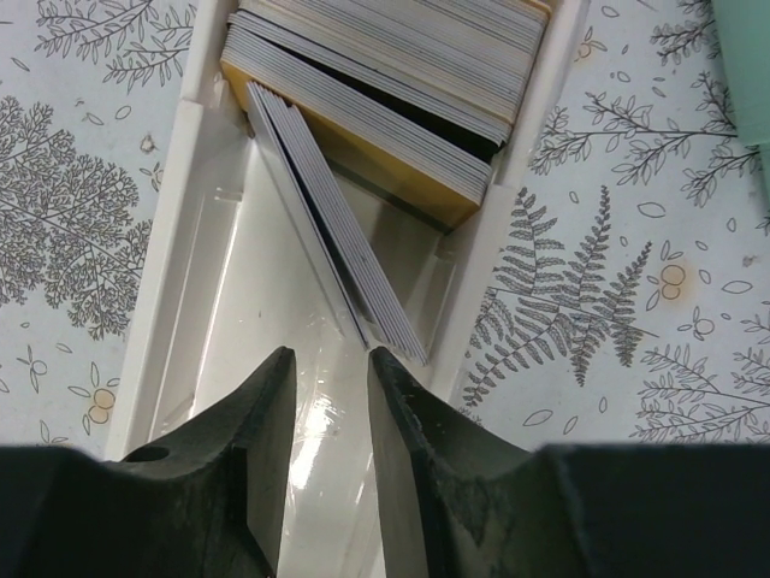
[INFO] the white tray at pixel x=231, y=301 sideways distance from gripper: Left by 0.041 meters
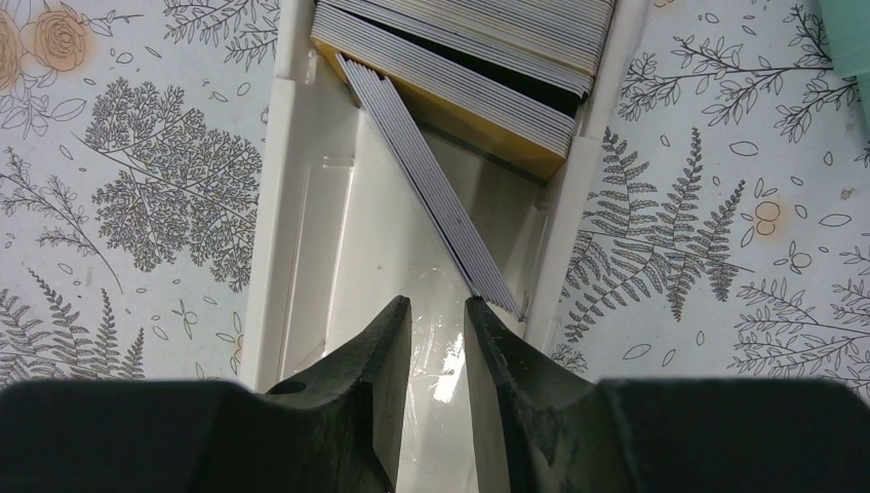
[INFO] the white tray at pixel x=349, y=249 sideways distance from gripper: Left by 0.039 meters
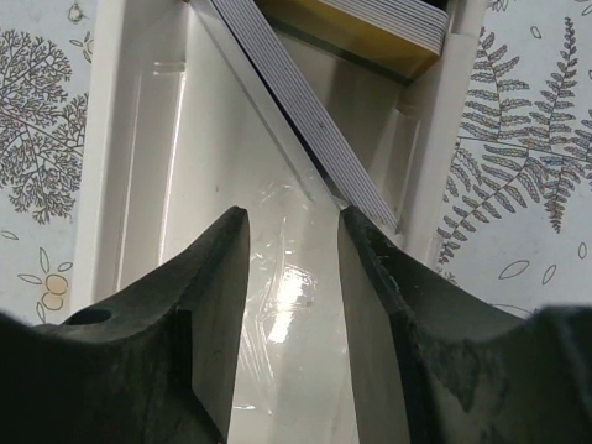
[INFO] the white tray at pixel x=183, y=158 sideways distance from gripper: Left by 0.042 meters
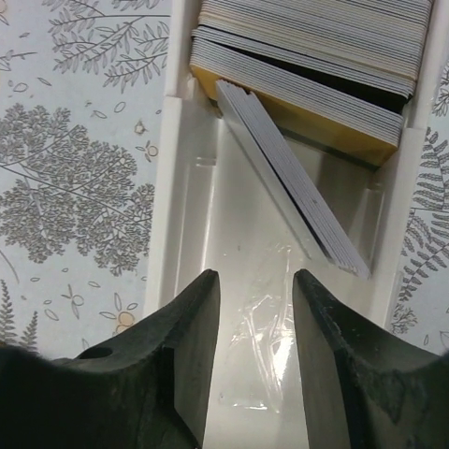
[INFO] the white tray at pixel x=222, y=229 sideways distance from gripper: Left by 0.018 meters
